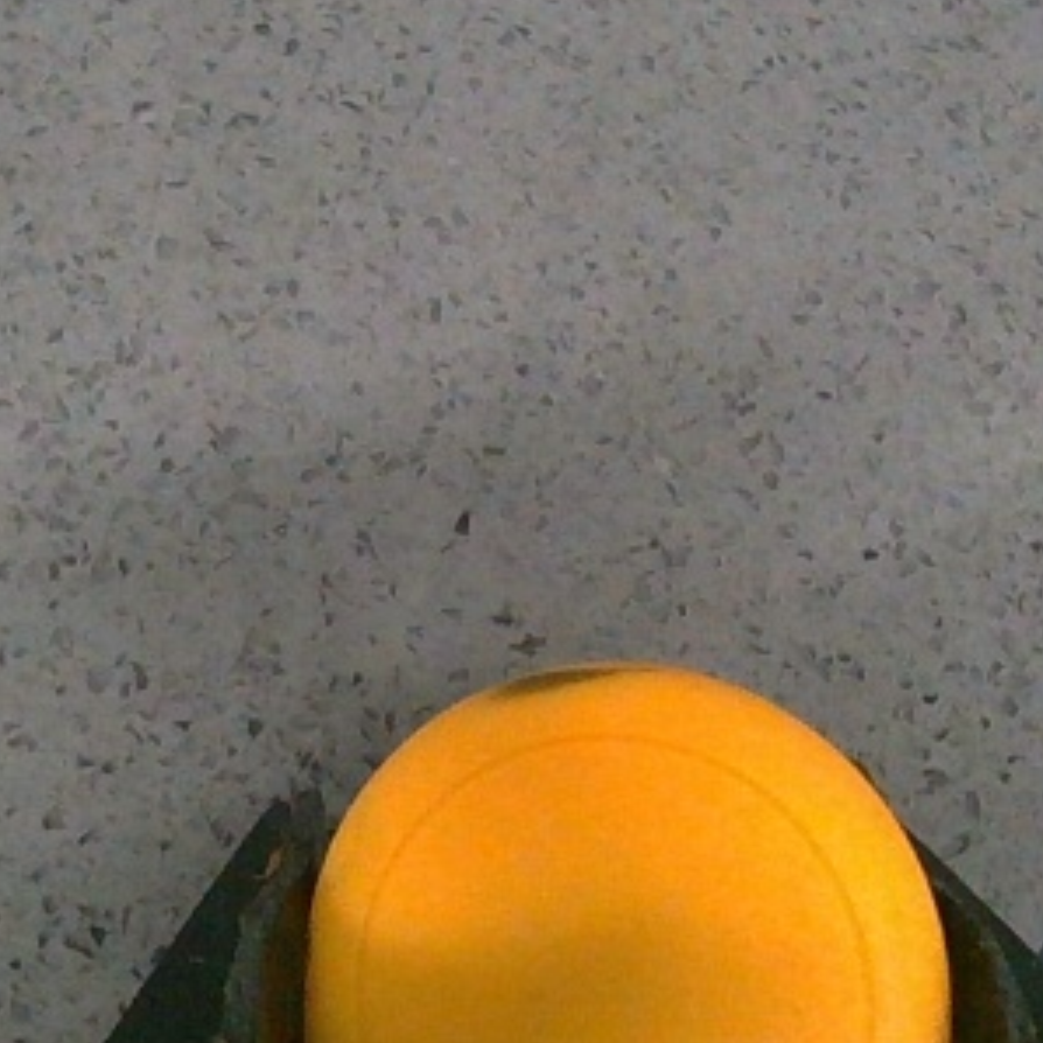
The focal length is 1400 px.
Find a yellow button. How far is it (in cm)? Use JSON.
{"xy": [631, 960], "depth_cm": 7.8}
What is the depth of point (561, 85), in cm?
18.9
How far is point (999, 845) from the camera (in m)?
0.156
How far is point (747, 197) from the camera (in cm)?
18.5
